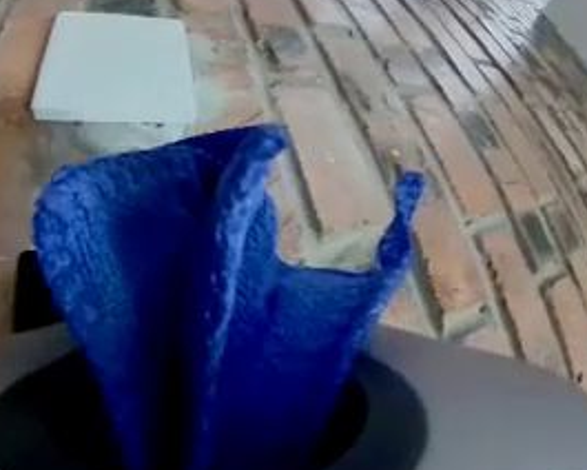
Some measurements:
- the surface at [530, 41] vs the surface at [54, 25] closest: the surface at [54, 25]
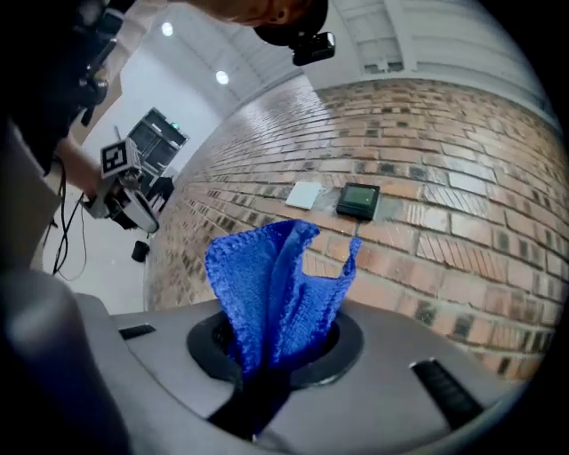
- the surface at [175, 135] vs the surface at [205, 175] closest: the surface at [205, 175]
